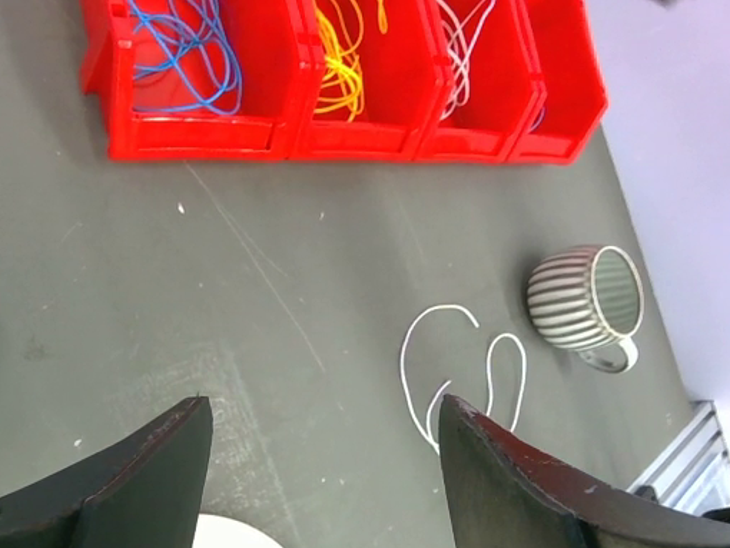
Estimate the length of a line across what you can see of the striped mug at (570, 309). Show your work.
Real size ≈ 11.1 cm
Edge pixels: (528, 309), (643, 309)
Size in the image = 643 − 528 = 115 px
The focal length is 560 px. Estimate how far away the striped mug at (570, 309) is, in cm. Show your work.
Depth = focal length × real size / size in the image = 560 × 11.1 / 115 = 54.1 cm
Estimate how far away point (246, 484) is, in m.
0.36
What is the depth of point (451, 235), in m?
0.51
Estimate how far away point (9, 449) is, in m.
0.29
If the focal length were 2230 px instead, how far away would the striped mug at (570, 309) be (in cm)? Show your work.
Depth = focal length × real size / size in the image = 2230 × 11.1 / 115 = 215.2 cm
